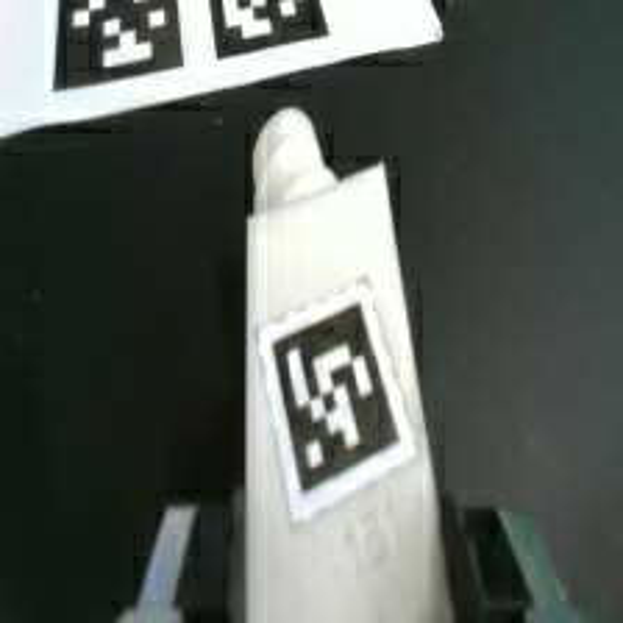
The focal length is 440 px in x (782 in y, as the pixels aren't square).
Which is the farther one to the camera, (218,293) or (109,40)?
(109,40)

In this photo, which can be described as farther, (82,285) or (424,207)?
(424,207)

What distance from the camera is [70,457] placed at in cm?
11.5

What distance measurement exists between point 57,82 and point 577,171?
0.650 ft

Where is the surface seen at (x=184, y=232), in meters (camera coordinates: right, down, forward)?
(-0.043, -0.014, 0.145)

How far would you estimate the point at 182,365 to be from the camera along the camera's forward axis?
12.7 centimetres

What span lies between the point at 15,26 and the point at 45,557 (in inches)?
5.30

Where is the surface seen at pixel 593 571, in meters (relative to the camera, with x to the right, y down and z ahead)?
(0.071, 0.038, 0.112)

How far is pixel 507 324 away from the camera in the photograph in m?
0.139

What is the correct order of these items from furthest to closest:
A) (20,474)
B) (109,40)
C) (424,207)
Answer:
(109,40) > (424,207) > (20,474)

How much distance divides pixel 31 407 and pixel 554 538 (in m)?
0.140

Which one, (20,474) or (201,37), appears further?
(201,37)

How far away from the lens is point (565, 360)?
135 mm

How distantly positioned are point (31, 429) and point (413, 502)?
3.96 inches

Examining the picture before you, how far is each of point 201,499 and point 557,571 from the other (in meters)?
0.091

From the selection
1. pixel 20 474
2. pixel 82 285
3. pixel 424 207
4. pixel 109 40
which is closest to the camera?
pixel 20 474

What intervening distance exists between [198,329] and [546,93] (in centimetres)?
15.1

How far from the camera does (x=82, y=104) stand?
0.164m

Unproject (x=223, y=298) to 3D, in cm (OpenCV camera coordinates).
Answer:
(-2.9, -0.1, 13.6)

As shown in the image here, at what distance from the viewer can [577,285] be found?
146 millimetres

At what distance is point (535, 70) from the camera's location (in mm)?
188

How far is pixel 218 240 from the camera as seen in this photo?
0.474 feet

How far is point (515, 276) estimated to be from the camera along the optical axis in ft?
0.479
